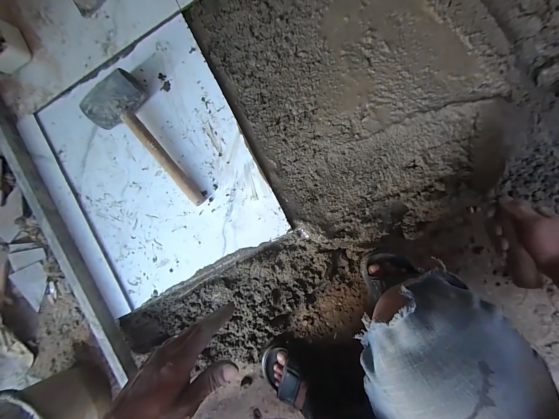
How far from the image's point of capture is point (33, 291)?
0.65m

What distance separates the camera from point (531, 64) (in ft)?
1.48

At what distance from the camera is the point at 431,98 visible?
456 mm

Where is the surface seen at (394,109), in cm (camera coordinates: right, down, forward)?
(21.8, -19.0, 46.5)

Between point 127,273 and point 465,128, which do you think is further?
point 127,273

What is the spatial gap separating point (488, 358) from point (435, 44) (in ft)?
1.70

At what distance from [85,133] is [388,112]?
0.65m

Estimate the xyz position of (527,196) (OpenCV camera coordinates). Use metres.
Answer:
(0.481, -0.025, 0.475)

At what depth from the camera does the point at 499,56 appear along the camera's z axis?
425 mm

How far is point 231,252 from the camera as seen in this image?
0.52m

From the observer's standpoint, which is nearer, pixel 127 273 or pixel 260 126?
pixel 260 126

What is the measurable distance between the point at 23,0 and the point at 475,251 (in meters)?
1.13

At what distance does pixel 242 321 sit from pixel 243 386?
0.17 meters

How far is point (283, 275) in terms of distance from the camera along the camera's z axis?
0.55 meters

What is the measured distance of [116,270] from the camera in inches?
21.93

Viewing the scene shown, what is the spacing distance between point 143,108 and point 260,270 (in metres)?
0.43

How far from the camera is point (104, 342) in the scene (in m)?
0.53

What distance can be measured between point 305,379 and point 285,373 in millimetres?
43

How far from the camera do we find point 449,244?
51.4 cm

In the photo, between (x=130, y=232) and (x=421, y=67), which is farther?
(x=130, y=232)

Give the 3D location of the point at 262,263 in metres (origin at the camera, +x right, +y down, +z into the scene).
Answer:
(-0.038, 0.117, 0.530)
